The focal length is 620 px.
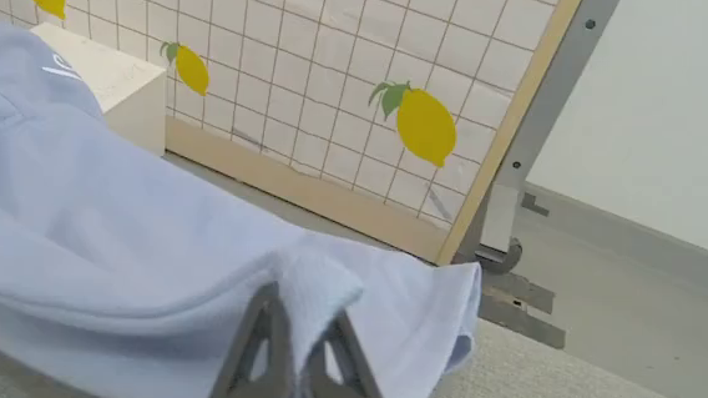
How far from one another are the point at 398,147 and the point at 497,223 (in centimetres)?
18.8

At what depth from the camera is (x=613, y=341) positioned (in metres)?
0.880

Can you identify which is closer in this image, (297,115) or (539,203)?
(297,115)

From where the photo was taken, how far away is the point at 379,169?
2.792 feet

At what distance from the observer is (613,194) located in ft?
3.176

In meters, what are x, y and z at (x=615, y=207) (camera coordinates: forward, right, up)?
(0.978, 0.387, -0.016)

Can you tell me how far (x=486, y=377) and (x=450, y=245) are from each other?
0.571 m

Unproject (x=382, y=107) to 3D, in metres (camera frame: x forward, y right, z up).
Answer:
(0.802, 0.034, 0.113)

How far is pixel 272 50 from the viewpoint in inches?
31.77

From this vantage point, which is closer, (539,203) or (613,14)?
(613,14)

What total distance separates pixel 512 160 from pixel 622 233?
210 mm

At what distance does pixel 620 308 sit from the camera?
0.932 m

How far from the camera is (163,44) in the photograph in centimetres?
85.3

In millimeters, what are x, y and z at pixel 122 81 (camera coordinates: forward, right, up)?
(826, -316, 161)

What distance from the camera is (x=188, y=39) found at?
2.753ft

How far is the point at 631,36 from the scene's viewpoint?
84.5 cm

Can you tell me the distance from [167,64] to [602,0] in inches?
22.47

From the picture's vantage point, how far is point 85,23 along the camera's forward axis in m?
0.878

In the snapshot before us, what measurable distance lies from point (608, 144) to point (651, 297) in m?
0.244

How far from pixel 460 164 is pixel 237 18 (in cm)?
34.0
